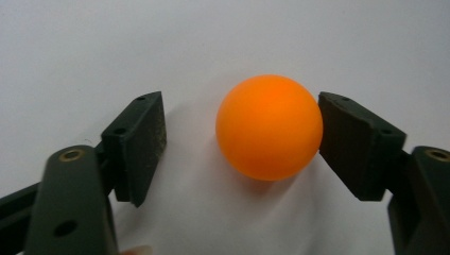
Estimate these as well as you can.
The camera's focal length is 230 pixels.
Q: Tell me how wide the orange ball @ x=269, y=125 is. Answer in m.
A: 0.036 m.
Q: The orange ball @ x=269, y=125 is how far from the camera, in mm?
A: 73 mm.
